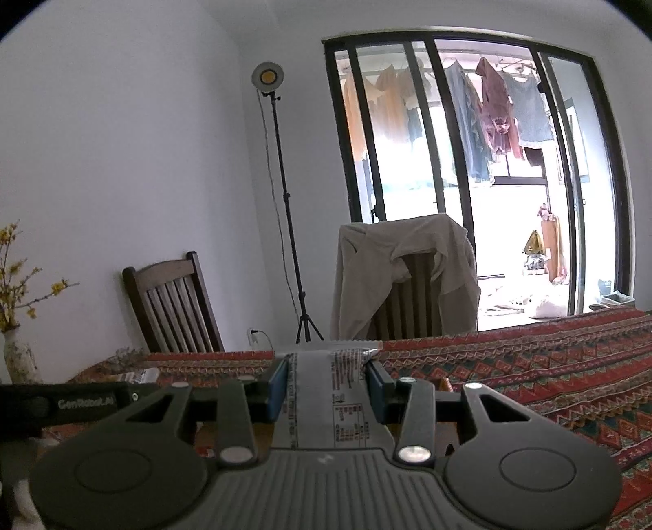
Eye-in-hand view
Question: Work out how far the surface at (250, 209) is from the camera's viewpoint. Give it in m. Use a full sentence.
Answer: In this image, the depth of the surface at (250, 209) is roughly 1.77 m.

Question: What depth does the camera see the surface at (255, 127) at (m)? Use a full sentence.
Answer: In this image, the depth of the surface at (255, 127) is roughly 1.72 m.

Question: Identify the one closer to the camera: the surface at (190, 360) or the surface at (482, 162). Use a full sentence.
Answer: Between the surface at (190, 360) and the surface at (482, 162), the lens is nearest to the surface at (190, 360).

